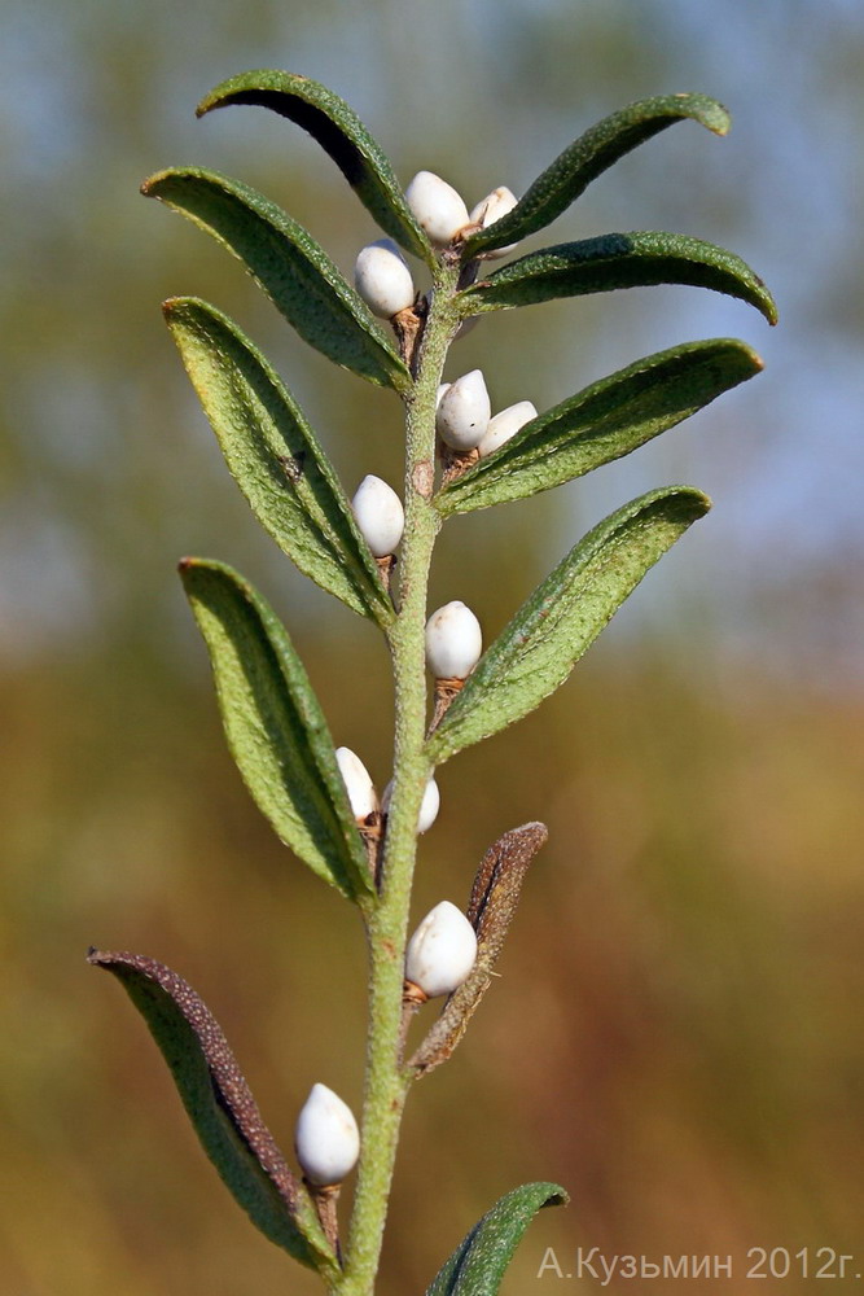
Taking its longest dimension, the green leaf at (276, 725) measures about 13 mm.
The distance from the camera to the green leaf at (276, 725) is 64 mm.
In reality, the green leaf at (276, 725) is 3 mm wide.
